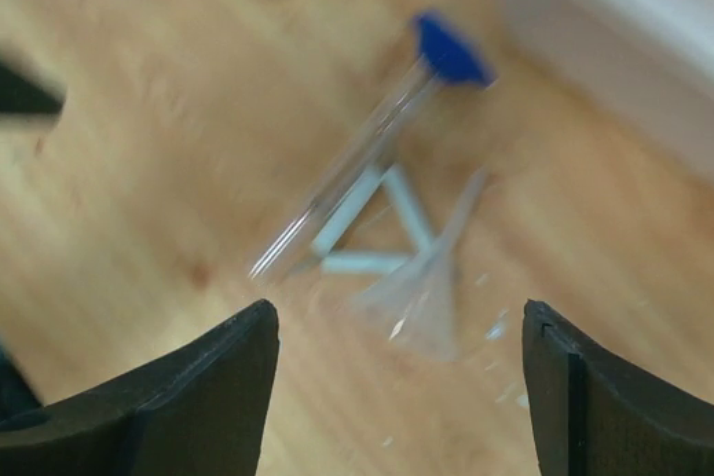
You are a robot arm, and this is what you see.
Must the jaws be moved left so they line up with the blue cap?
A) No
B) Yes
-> A
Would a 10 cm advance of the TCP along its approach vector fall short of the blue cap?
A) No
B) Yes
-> B
